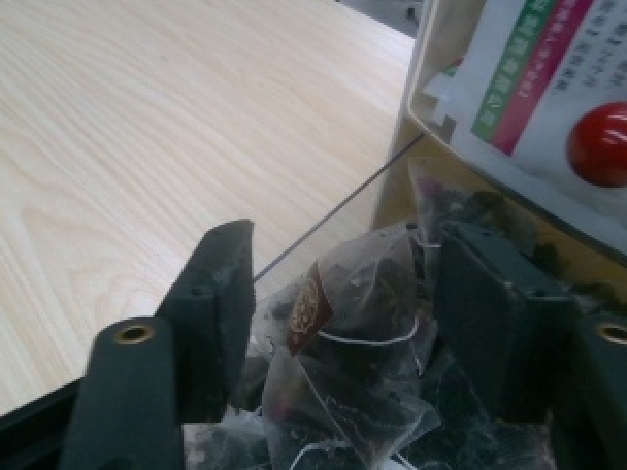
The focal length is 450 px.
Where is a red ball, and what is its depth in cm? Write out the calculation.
Pixel: (615, 143)
Edge pixels: (617, 104), (617, 186)
Apparent size = 186 - 104 = 82 px
True size ≈ 1.6 cm
Depth = focal length · true size / apparent size = 450 · 1.6 / 82 = 8.8 cm
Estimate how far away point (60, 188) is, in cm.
25.7
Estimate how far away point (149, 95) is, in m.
0.323
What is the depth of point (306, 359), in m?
0.119
